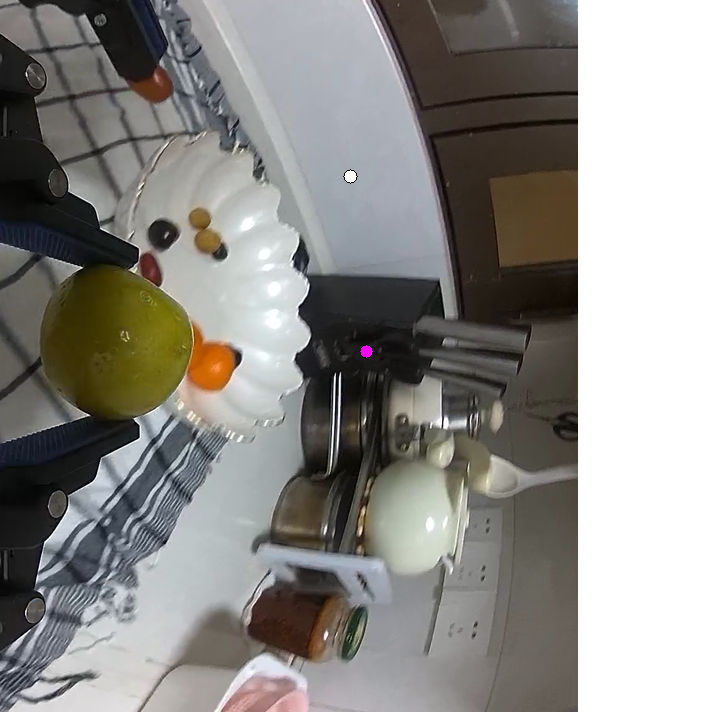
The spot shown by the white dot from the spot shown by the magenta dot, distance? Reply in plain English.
Estimated: 10.1 inches.
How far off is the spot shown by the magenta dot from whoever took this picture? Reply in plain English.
Roughly 18.1 inches.
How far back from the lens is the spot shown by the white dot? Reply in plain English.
Maybe 20.0 inches.
